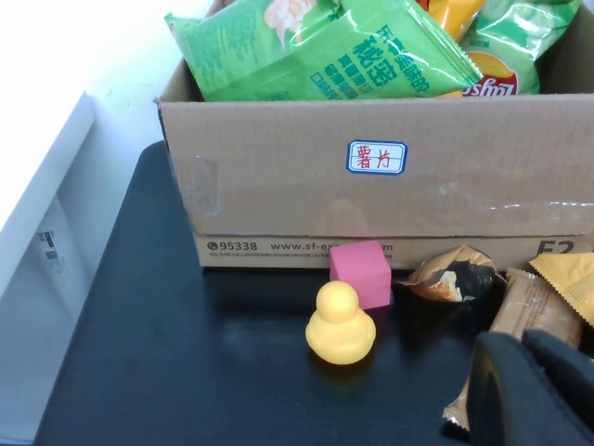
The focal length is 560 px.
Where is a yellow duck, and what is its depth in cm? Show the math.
Location: (339, 332)
Opposite edges: (330, 362), (355, 290)
Size in pixels = sqrt((355 - 330)^2 + (362 - 290)^2) = 76 px
Real size: about 5.0 cm
Depth = focal length * real size / size in pixels = 560 * 5.0 / 76 = 36.8 cm
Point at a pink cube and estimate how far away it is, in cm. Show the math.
Location: (357, 264)
Opposite edges: (356, 242), (365, 309)
Size in pixels = sqrt((365 - 356)^2 + (309 - 242)^2) = 68 px
Real size: about 4.8 cm
Depth = focal length * real size / size in pixels = 560 * 4.8 / 68 = 39.5 cm
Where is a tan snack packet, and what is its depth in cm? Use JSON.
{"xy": [533, 306], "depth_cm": 37.2}
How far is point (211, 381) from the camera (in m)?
0.36
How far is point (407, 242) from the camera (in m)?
0.41
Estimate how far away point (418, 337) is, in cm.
38.3
